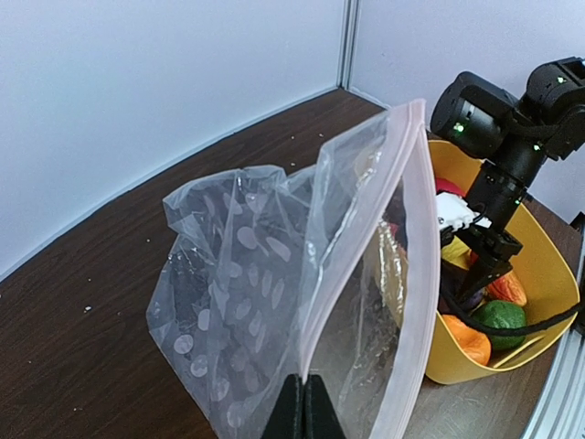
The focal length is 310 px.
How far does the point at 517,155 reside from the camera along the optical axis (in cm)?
24.1

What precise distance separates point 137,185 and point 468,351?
1.869 feet

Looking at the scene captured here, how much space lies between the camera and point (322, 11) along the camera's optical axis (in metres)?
0.599

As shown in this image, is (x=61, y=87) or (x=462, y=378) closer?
(x=462, y=378)

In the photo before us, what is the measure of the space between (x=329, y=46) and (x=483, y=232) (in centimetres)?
63.7

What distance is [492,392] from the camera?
0.294 m

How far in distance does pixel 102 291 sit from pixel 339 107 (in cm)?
62.4

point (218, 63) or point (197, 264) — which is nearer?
point (197, 264)

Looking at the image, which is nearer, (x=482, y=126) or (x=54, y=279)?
(x=482, y=126)

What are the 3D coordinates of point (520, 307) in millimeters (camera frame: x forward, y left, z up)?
(305, -272, -97)

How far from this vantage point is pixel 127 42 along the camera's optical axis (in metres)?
0.368

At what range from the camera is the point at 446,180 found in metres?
0.446

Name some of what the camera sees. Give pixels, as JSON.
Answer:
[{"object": "zip-top bag", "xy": [239, 275]}]

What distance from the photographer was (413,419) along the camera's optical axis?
0.282 m

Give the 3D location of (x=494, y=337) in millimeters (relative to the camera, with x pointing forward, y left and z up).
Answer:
(284, -219, -122)

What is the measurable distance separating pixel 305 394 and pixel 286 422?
0.57 inches

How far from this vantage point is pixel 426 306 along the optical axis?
3.62 inches

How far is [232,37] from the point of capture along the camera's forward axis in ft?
1.634
